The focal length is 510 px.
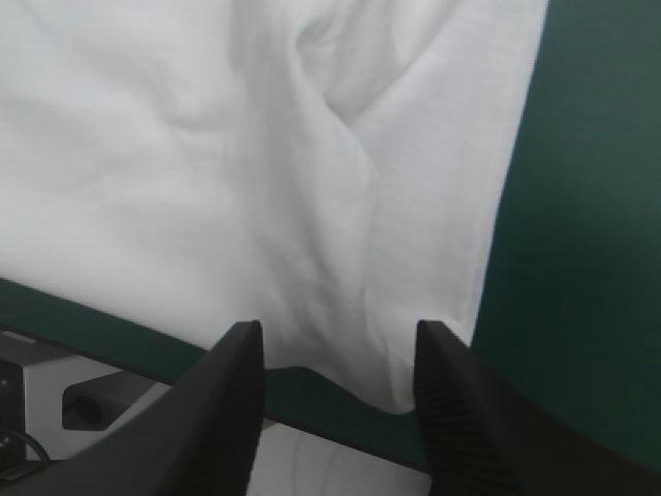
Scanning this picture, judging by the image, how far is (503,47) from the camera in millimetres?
122

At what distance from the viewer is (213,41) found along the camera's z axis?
0.458 feet

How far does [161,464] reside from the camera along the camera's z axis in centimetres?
6.6

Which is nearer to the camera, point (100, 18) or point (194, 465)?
point (194, 465)

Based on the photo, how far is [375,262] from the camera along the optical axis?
0.142 metres

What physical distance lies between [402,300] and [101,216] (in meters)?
0.097

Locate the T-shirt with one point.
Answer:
(208, 155)

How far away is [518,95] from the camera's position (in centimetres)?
12.4

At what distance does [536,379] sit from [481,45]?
90 millimetres

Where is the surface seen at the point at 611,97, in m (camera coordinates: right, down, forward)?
(0.065, -0.029, 0.119)

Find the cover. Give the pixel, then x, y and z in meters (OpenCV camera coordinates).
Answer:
(423, 217), at (0.025, -0.002, 0.136)

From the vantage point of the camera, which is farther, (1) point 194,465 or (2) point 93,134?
(2) point 93,134

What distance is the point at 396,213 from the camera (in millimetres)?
137

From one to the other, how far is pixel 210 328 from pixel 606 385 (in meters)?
0.114

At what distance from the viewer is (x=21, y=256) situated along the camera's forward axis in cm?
16.9

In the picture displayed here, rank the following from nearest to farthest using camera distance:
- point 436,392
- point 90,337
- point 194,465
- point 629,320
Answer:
point 194,465 < point 436,392 < point 629,320 < point 90,337

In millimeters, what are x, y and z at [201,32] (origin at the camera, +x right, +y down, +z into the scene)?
(-35, -52, 140)

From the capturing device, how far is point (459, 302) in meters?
0.140
